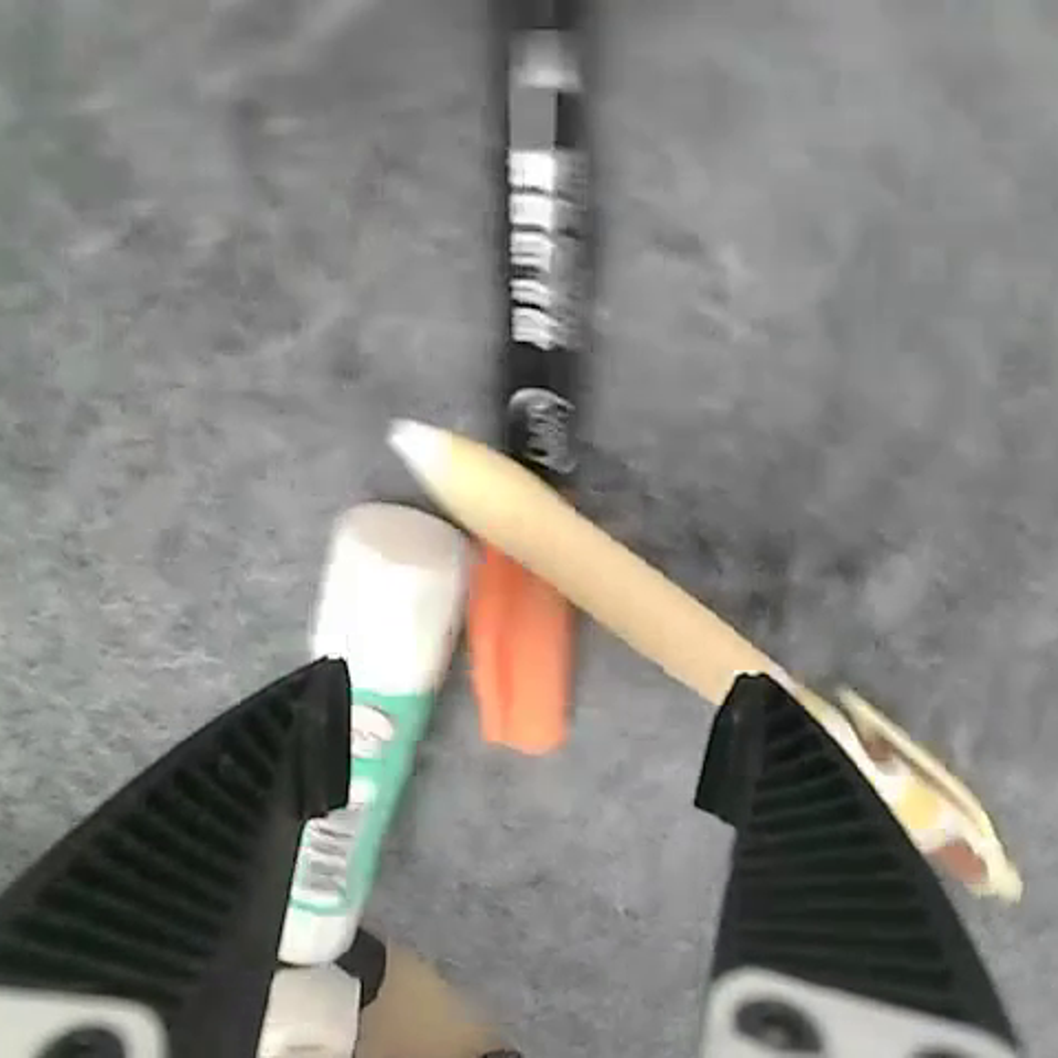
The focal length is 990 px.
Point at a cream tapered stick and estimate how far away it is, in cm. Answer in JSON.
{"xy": [483, 486], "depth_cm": 14.1}
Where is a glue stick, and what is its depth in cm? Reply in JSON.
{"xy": [389, 607], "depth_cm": 14.6}
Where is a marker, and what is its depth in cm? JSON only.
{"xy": [521, 618], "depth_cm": 15.8}
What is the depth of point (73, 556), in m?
0.156
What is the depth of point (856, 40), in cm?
12.6
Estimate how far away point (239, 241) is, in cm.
13.6
